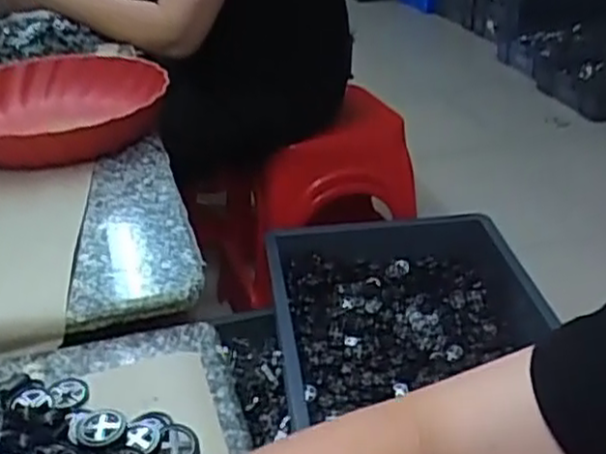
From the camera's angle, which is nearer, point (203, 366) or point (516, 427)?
point (516, 427)

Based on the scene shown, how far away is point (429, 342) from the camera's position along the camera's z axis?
120.4 centimetres

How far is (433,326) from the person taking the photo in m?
1.232

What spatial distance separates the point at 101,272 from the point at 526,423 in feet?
1.206

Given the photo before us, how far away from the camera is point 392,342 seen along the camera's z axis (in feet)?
3.952

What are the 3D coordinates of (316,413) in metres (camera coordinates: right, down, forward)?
(0.020, 0.276, 1.098)

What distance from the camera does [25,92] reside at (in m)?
0.857

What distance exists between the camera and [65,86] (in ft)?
2.819

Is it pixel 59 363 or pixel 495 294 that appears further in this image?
pixel 495 294

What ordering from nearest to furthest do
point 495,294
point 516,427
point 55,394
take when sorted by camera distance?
1. point 516,427
2. point 55,394
3. point 495,294

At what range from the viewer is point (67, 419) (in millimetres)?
429

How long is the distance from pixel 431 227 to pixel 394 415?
103.4cm

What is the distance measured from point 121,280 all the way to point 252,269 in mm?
986

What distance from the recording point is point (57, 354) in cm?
51.3

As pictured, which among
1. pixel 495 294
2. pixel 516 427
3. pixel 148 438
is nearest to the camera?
pixel 516 427

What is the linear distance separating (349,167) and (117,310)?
0.863 metres

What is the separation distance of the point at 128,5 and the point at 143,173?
0.432m

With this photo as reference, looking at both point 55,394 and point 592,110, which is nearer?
point 55,394

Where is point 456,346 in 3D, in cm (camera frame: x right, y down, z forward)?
(24.5, 19.0, 118.7)

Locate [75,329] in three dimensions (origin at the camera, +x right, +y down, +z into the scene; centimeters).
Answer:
(-16.0, 7.2, 52.3)

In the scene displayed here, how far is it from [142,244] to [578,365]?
14.88 inches

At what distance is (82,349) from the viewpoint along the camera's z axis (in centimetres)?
51.7

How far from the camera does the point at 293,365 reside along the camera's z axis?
115.0cm
